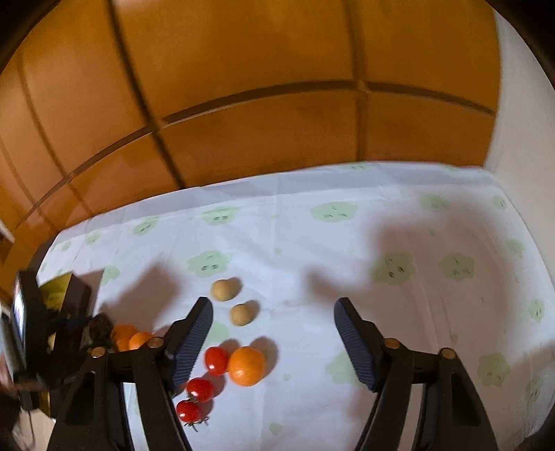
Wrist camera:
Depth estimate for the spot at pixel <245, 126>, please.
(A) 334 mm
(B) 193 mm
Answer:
A
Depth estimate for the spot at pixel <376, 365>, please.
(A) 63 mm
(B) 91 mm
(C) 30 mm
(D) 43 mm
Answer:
A
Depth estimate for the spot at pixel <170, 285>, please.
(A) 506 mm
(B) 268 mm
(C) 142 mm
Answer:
B
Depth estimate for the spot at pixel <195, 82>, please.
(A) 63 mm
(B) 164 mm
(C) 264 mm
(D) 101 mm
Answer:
C
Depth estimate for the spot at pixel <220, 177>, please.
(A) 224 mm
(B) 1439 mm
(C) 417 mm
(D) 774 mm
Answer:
C
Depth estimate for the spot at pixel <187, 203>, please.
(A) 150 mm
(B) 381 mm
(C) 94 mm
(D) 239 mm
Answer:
B
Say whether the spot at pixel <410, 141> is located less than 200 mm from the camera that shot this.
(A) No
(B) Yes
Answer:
A
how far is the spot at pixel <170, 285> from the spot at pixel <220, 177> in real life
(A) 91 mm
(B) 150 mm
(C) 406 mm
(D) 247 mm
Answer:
D
